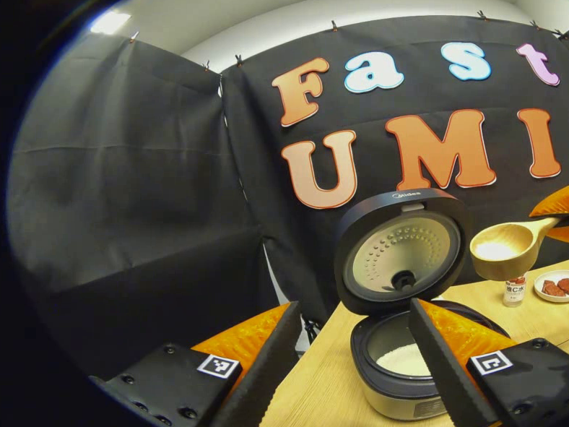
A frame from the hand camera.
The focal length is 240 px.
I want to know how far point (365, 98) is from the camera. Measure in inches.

Approx. 28.0 inches

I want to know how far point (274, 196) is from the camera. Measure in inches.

Approx. 41.0 inches

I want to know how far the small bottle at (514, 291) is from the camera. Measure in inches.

Approx. 13.0 inches

